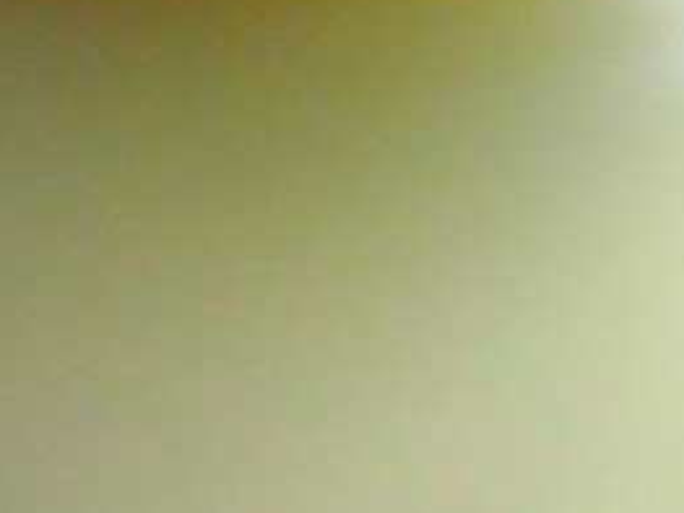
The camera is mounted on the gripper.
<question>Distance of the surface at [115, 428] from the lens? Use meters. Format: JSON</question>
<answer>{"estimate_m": 0.102}</answer>
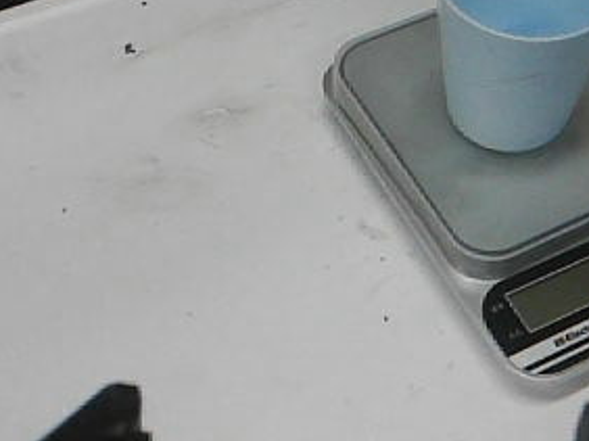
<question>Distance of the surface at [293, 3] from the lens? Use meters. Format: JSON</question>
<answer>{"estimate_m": 0.576}</answer>
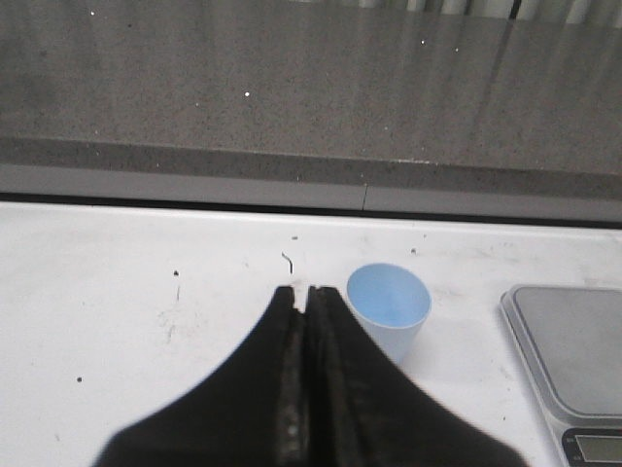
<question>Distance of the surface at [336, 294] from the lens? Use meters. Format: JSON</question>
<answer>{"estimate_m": 0.120}</answer>
